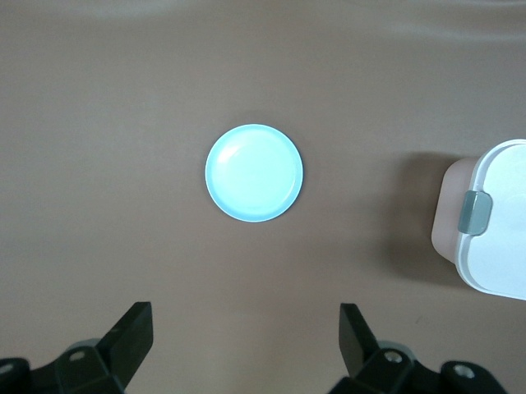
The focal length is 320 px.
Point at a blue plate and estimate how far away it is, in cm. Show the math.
Position in the image: (255, 167)
Edge pixels: (219, 138), (288, 207)
Span in pixels = sqrt((288 - 219)^2 + (207 - 138)^2) = 98 px
Real span: about 18.7 cm
Distance = focal length * real span / span in pixels = 320 * 18.7 / 98 = 61.1 cm
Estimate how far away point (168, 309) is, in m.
0.653
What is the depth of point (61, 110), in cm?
61.8
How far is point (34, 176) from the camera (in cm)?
63.0
